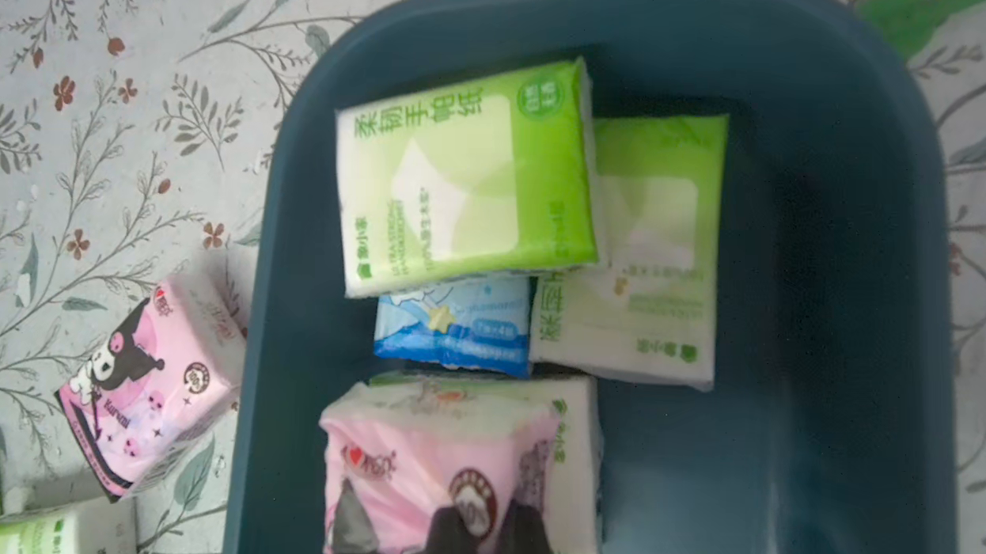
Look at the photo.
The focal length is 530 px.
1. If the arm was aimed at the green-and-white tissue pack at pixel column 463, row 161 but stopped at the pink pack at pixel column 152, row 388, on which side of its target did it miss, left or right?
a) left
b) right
a)
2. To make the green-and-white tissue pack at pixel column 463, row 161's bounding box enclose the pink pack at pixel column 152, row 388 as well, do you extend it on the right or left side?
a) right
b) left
b)
